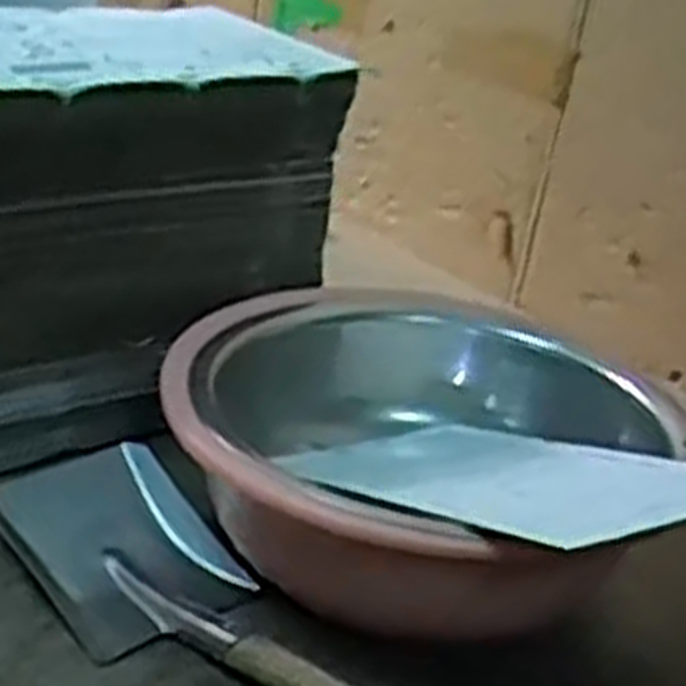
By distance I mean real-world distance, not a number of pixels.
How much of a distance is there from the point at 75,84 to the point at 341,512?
1.195 ft

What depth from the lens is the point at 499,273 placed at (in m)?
1.482

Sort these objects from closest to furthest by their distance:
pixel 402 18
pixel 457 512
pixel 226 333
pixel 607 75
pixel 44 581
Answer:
pixel 457 512 → pixel 44 581 → pixel 226 333 → pixel 607 75 → pixel 402 18

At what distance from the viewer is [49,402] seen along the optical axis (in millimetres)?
1000

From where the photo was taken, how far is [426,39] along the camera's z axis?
1480 mm

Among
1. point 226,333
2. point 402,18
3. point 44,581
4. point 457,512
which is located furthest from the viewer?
point 402,18

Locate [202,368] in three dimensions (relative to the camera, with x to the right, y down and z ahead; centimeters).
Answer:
(-10.1, 1.9, 91.3)

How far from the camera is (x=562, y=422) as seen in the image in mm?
1003

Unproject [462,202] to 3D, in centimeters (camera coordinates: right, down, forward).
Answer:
(13.7, -16.0, 149.4)

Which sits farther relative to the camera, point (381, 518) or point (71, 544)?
point (71, 544)

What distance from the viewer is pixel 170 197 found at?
106.3cm

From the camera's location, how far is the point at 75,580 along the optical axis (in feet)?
2.792

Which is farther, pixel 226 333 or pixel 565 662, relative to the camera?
pixel 226 333

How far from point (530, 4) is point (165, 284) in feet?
1.666

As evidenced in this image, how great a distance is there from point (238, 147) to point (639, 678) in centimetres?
52.3

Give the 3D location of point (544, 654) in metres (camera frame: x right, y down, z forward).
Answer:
(0.138, 0.212, 0.862)

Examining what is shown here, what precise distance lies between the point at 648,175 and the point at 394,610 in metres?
0.645

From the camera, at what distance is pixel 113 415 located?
1.028m

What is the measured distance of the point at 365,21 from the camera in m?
1.565

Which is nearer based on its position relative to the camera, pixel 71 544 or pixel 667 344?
pixel 71 544

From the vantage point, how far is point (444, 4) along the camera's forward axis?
4.745ft

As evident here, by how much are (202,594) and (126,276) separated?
1.061ft

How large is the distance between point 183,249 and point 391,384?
21.4 centimetres
